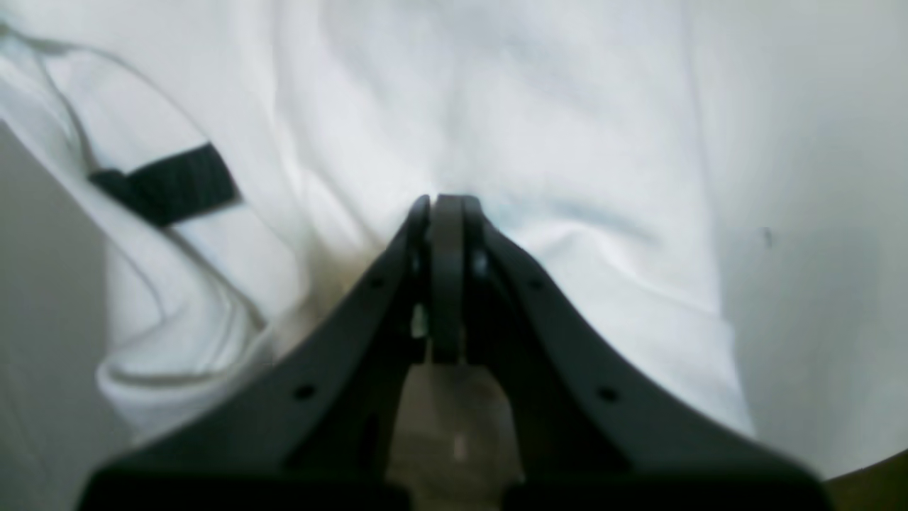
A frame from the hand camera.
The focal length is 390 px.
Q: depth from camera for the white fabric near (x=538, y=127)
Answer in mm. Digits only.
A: 132
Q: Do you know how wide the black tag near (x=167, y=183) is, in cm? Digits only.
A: 2.4
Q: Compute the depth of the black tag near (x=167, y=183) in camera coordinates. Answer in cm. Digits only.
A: 14.9
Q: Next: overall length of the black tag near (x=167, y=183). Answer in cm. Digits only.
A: 4.4
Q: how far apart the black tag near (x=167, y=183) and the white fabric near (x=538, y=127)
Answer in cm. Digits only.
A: 14.2
